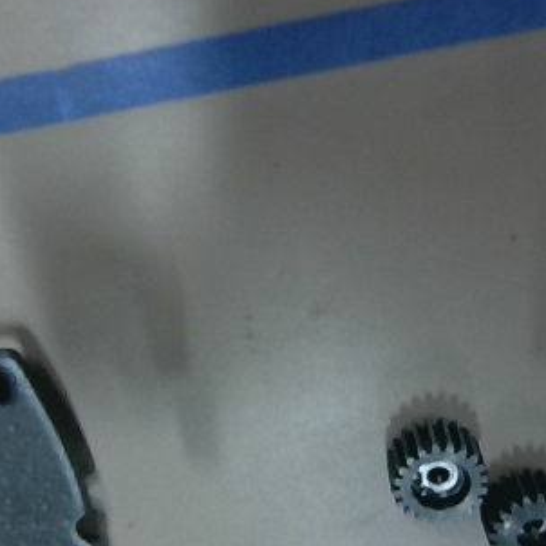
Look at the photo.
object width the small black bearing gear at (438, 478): 2.1 cm.
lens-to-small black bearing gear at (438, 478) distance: 19.0 cm.
